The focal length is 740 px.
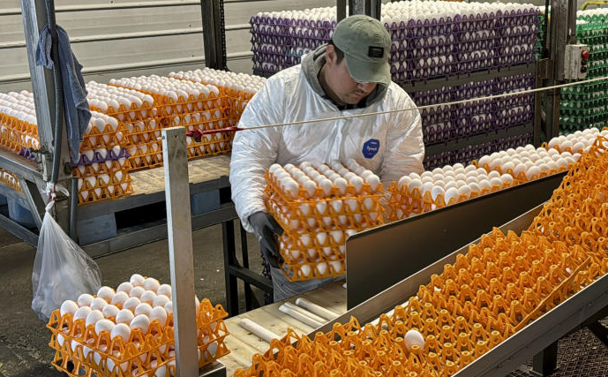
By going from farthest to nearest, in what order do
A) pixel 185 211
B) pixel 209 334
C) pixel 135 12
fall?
pixel 135 12, pixel 209 334, pixel 185 211

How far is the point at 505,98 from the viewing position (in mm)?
6034

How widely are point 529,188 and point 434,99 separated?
2568mm

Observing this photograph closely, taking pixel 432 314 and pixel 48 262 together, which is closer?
pixel 432 314

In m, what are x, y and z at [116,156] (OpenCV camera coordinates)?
(-1.01, -0.17, 4.01)

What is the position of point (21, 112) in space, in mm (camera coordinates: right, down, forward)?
(-1565, -423, 4176)

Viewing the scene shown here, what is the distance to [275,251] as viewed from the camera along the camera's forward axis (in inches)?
127

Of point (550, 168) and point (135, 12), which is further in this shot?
point (135, 12)

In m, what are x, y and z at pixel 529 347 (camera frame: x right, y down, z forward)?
(0.68, 0.48, 2.18)

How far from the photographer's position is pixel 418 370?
201cm

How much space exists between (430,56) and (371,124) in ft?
6.27

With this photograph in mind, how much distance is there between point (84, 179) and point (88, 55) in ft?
13.6

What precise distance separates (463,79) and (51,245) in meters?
3.43

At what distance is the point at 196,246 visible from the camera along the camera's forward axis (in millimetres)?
7396

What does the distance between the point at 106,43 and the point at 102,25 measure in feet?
0.63

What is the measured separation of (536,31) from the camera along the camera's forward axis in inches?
243

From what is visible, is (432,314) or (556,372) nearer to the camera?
(432,314)

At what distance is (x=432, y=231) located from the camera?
2814 mm

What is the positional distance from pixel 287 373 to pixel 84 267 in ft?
6.54

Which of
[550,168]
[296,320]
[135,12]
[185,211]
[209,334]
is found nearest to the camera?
[185,211]

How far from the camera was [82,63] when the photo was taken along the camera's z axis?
7.61 metres

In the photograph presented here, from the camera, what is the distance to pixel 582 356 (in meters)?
4.01

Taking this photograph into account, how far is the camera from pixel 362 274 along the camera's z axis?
2663mm
